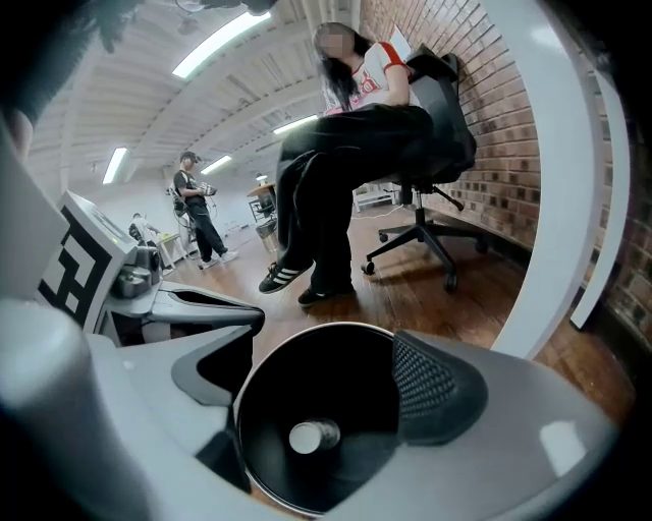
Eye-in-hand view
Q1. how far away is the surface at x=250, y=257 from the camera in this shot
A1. 162.4cm.

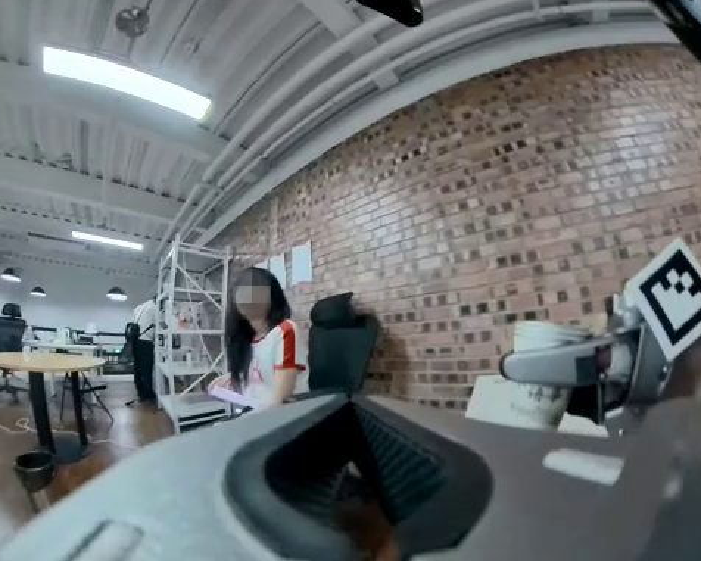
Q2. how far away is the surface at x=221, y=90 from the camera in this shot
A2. 131.1cm.

